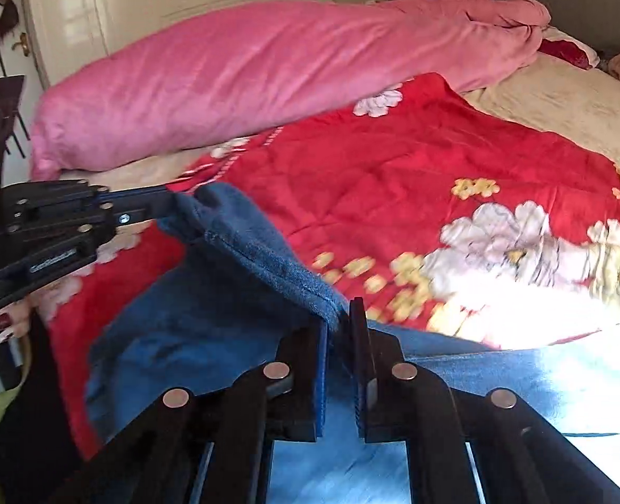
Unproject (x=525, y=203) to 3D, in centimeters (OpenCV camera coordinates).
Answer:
(21.9, -4.7, 27.5)

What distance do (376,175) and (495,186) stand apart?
0.13 m

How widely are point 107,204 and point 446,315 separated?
0.24 meters

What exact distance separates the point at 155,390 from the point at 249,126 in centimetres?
40.5

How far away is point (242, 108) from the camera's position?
0.45 metres

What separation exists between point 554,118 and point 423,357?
64.4cm

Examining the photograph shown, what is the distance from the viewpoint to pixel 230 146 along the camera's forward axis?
0.44 meters

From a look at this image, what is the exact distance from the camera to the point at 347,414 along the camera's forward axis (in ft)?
0.56

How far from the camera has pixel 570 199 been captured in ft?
0.87

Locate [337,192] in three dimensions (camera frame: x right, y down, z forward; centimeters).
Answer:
(2.9, -6.3, 33.7)

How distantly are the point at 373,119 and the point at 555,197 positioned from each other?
306 mm

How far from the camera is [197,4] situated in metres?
1.57

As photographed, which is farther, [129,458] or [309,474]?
[309,474]

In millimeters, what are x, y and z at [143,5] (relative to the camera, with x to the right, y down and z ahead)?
(-1080, -1468, 1356)

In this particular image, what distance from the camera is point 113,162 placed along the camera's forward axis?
46.1cm

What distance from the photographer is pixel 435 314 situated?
22.7 centimetres

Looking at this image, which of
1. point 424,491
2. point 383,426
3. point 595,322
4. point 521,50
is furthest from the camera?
point 521,50

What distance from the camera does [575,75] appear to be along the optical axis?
29.28 inches

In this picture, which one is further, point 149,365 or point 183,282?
point 183,282

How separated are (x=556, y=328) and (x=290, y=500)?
8.79 inches

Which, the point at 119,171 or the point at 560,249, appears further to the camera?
the point at 119,171

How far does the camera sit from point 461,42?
22.43 inches

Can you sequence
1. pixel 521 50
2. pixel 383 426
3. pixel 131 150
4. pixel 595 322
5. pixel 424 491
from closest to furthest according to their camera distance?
pixel 424 491 < pixel 383 426 < pixel 595 322 < pixel 131 150 < pixel 521 50
